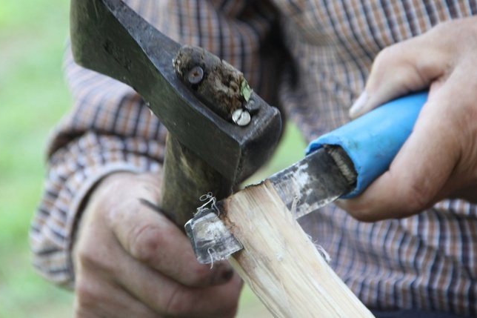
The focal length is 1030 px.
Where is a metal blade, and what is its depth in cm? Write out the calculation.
Pixel: (293, 193)
Edges: (192, 246), (345, 156)
Span in pixels = √((345 - 192)² + (246 - 156)²) = 178 px
Actual span ≈ 10.5 cm
Depth = focal length · actual span / span in pixels = 1030 · 10.5 / 178 = 60.8 cm
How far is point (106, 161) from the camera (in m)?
0.865
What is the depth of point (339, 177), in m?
0.630
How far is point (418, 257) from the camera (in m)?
0.788
